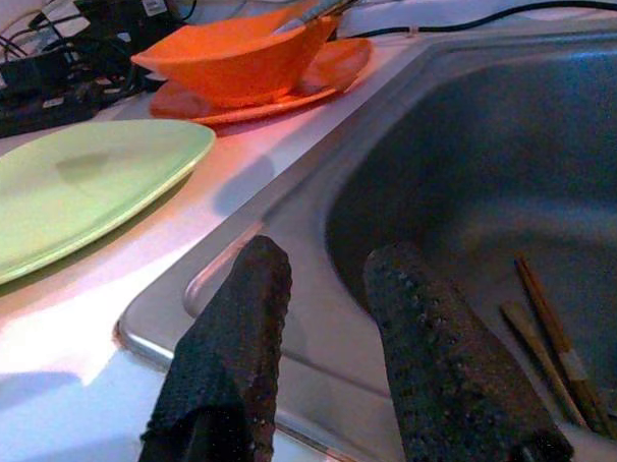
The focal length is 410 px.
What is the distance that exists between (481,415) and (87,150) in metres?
0.352

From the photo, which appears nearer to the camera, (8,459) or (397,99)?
(8,459)

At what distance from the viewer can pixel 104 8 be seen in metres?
0.555

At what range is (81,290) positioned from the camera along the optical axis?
18.7 centimetres

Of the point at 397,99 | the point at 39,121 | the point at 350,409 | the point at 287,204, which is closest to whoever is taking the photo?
the point at 350,409

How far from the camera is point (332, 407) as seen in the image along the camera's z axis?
4.36 inches

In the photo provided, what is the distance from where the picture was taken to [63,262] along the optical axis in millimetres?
210

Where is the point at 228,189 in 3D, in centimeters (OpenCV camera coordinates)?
(-4.8, -2.5, 24.0)

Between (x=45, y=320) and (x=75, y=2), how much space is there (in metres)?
0.568

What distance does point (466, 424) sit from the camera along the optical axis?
0.188ft

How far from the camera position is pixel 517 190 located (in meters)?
0.381

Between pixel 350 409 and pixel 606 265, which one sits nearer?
pixel 350 409

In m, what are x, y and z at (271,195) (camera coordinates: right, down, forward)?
(-0.020, -0.019, 0.216)

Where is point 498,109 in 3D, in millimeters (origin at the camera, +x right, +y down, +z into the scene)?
(161, -104, 346)

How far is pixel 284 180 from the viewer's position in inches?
8.96

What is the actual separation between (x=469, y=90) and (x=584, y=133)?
10.8 cm

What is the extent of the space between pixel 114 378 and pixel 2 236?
0.544 ft

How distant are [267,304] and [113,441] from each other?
0.087 meters

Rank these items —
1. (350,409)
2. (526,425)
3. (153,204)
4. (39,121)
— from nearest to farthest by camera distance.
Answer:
(526,425) < (350,409) < (153,204) < (39,121)

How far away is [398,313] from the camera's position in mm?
79

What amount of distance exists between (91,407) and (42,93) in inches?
17.24

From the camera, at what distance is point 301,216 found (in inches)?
7.67

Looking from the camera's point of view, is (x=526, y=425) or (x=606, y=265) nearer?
(x=526, y=425)
